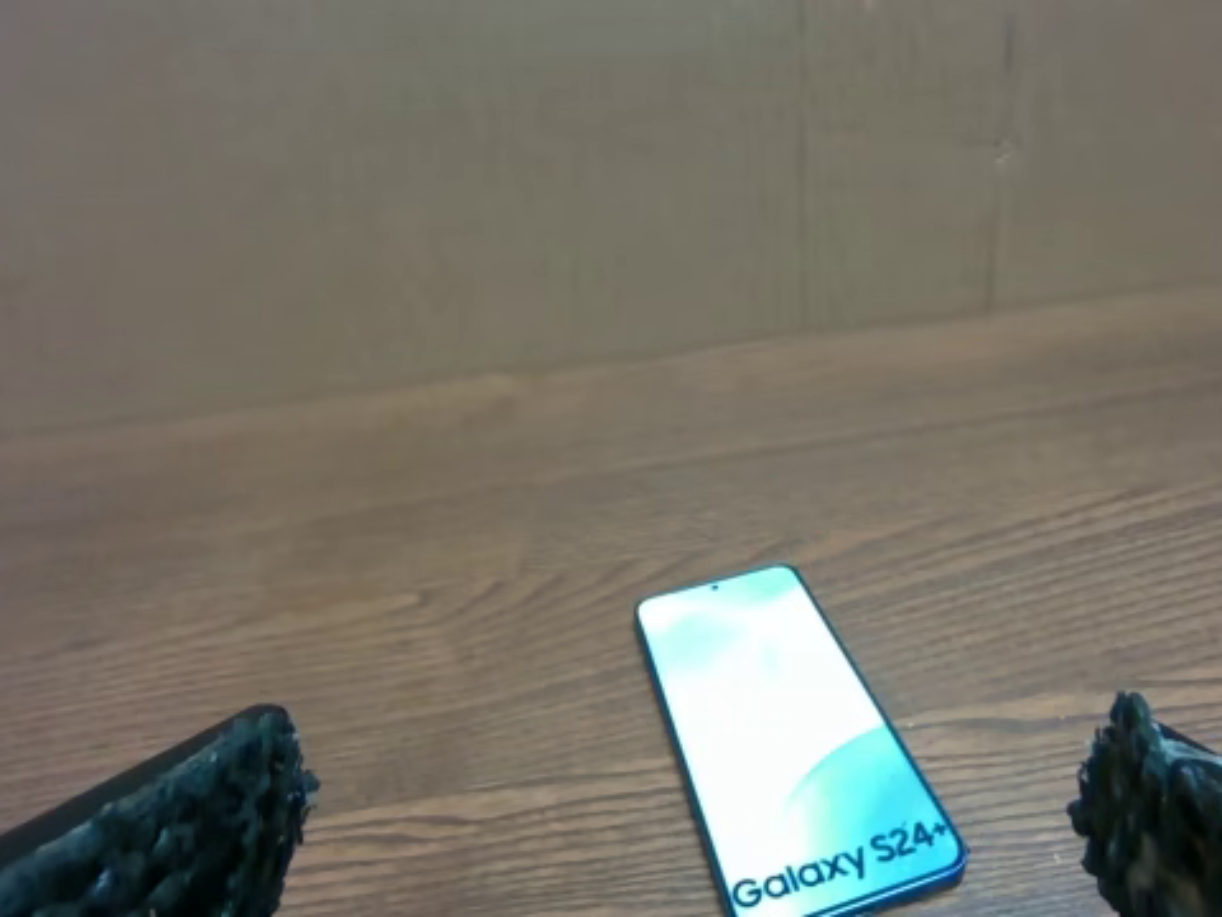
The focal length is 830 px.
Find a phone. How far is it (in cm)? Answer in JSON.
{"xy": [828, 831], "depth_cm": 25.8}
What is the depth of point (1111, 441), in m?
0.46
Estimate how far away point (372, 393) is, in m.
0.58
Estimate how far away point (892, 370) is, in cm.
55.4
